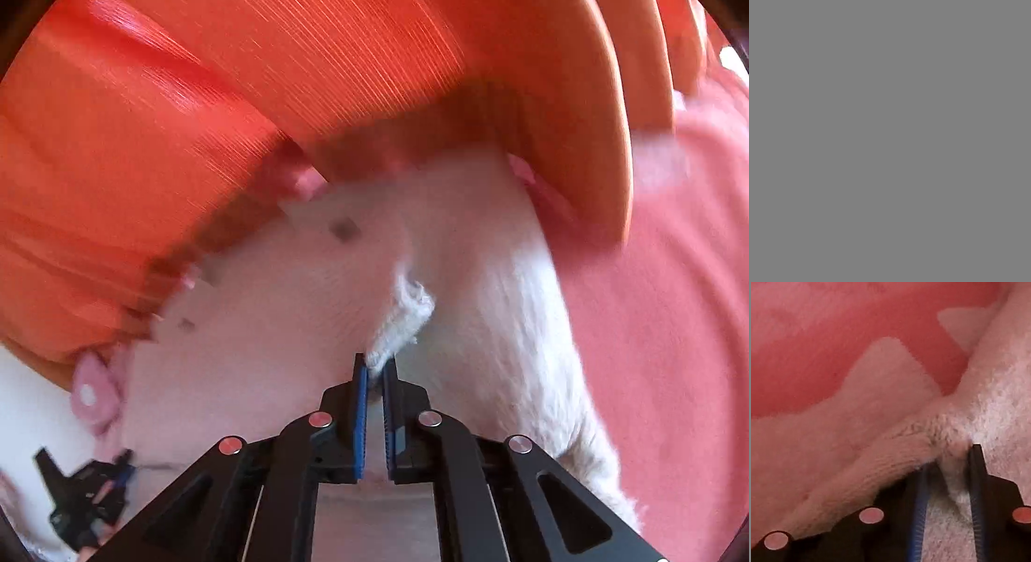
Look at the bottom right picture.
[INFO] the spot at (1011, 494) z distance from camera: 87 mm
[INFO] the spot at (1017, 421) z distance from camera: 132 mm
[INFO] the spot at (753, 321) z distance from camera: 109 mm
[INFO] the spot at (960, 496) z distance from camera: 107 mm
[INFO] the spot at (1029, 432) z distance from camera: 134 mm
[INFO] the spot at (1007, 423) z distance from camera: 128 mm
